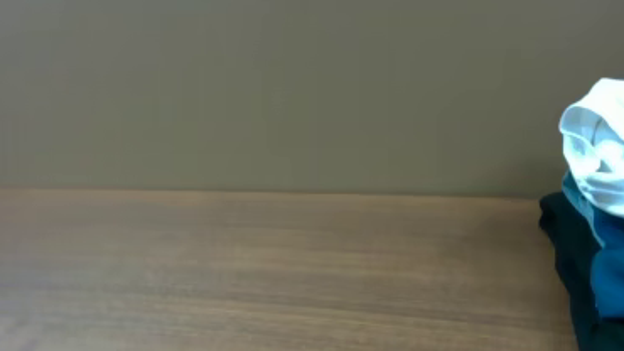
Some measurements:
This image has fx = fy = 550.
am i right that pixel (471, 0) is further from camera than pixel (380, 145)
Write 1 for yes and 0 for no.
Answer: 0
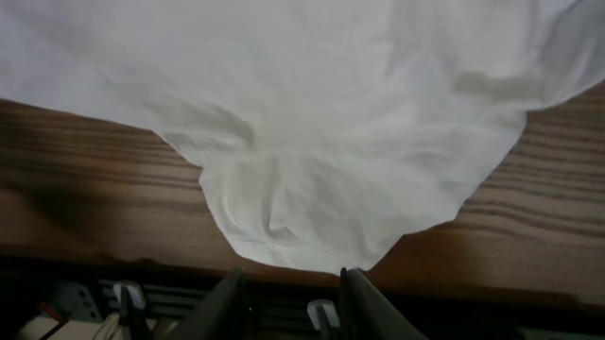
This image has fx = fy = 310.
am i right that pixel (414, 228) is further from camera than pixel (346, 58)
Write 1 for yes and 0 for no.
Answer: 1
